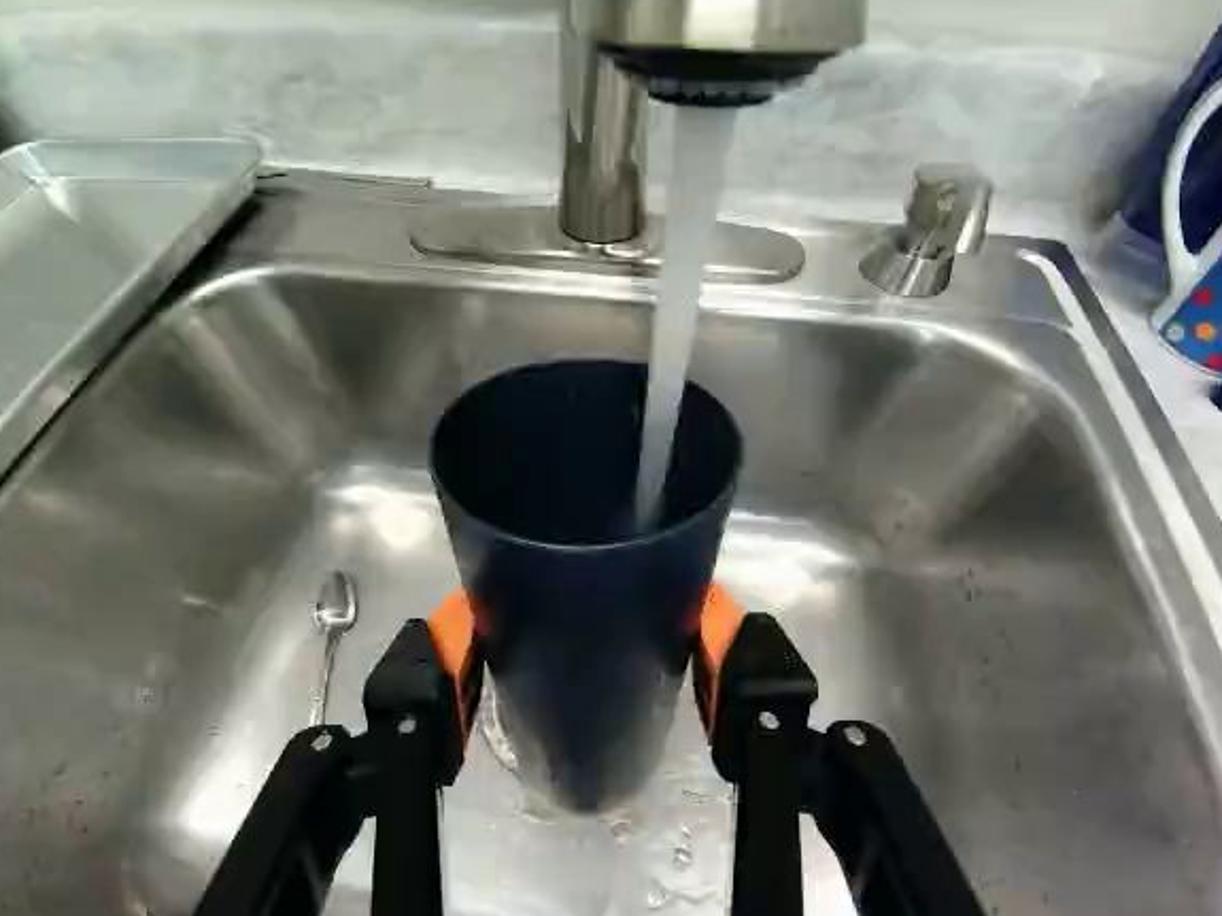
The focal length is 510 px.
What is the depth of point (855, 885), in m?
0.106
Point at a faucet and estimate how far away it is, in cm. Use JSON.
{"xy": [674, 37], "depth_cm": 7.9}
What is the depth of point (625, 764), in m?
0.168
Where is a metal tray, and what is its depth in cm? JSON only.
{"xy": [45, 253], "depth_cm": 34.8}
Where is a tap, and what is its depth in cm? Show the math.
Position in the image: (910, 260)
Endpoints: (907, 215), (970, 254)
Size in the image = sqrt((970 - 907)^2 + (254 - 215)^2) = 74 px
Physical size: about 4.1 cm
Depth = focal length * physical size / size in the image = 510 * 4.1 / 74 = 28.3 cm
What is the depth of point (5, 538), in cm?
24.5
